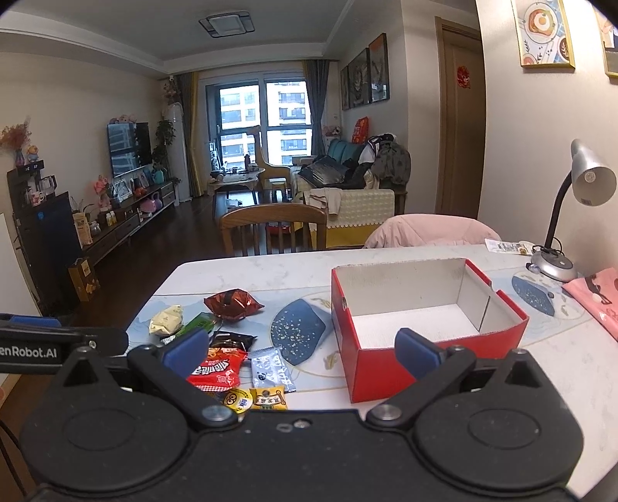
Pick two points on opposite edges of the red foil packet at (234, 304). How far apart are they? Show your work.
Physical size ≈ 5.8 cm
Edge pixels: (228, 290), (240, 319)
Apparent size = sqrt((240 - 228)^2 + (319 - 290)^2) = 31 px
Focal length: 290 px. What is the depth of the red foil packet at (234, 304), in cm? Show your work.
Depth = focal length * physical size / apparent size = 290 * 5.8 / 31 = 54.3 cm
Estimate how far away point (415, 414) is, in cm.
5.6
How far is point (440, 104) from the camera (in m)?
1.889
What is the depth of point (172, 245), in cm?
286.4
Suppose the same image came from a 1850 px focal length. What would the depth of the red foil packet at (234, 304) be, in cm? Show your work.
Depth = focal length * physical size / apparent size = 1850 * 5.8 / 31 = 346.1 cm
